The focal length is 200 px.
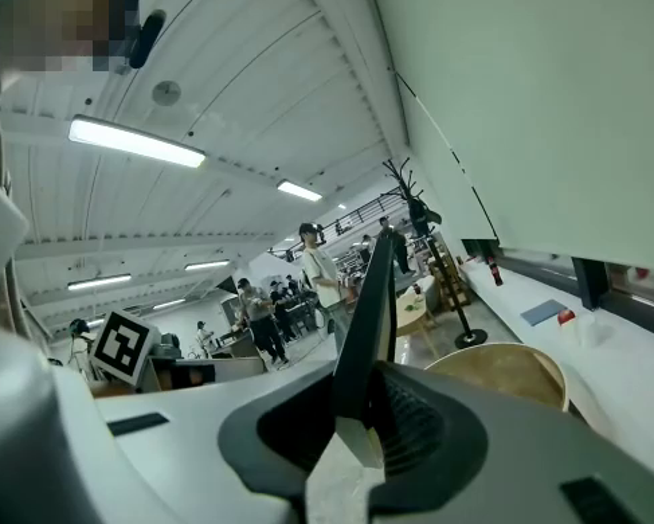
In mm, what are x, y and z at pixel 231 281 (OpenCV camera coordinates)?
(-2442, 488, 5078)

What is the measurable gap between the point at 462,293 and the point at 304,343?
3.378 metres

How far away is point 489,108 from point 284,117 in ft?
7.008

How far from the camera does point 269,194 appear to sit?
358.0 centimetres

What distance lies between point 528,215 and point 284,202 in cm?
403.3

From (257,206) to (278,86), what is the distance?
2.398 metres

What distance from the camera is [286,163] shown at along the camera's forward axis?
295.0 centimetres

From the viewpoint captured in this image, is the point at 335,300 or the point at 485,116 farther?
the point at 335,300

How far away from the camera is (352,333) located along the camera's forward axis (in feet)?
0.338

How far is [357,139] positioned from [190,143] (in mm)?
2387

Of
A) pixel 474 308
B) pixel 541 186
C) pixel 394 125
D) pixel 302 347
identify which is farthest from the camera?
pixel 302 347

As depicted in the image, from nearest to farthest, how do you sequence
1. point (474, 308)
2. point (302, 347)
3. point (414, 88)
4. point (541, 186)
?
point (541, 186)
point (414, 88)
point (474, 308)
point (302, 347)

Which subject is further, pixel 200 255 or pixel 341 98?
pixel 200 255

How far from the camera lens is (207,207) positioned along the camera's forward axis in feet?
10.092

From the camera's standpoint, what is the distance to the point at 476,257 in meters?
2.461

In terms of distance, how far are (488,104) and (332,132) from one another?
241.8 centimetres

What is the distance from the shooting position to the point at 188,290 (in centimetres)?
489.4

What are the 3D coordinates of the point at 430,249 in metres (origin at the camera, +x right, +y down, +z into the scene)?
(0.847, -0.108, 1.526)

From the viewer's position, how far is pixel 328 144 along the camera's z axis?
2.868 meters

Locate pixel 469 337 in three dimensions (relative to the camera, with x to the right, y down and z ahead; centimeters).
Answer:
(122.1, 67.7, 143.5)

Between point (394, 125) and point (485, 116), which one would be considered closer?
point (485, 116)

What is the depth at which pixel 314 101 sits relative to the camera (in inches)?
77.95

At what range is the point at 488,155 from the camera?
32.69 inches
